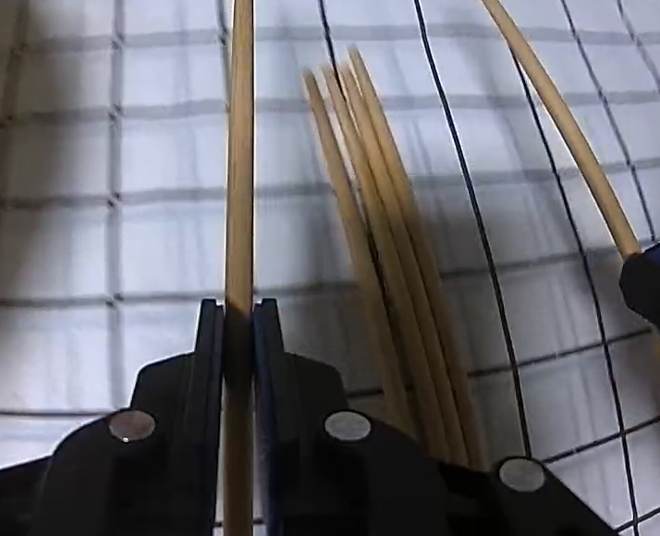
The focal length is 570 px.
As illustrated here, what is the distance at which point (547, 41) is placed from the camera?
0.865 ft

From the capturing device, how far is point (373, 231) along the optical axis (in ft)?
0.690

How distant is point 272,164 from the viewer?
213 mm

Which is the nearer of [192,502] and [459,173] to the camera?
[192,502]

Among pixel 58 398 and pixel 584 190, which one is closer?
pixel 58 398

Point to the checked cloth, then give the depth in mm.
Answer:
(73,109), 204 mm

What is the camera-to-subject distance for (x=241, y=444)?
119 mm

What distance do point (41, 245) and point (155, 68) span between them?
8.9 cm

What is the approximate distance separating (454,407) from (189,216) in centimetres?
11.7

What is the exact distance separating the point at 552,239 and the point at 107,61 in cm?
20.4

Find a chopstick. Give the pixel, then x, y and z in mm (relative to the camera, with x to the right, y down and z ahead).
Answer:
(241, 109), at (-23, -41, 142)

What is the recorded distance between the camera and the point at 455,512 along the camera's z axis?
0.074 m

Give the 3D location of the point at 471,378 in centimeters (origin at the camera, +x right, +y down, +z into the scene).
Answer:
(5.2, 4.1, 20.1)

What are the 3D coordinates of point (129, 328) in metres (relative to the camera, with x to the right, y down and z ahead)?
(-0.066, 0.022, 0.182)

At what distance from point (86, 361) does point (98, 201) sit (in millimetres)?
60

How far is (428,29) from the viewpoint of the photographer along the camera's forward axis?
0.250 meters

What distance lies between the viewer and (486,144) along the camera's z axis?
0.238 metres

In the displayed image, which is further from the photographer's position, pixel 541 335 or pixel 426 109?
pixel 426 109

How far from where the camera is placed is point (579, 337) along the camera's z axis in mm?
216
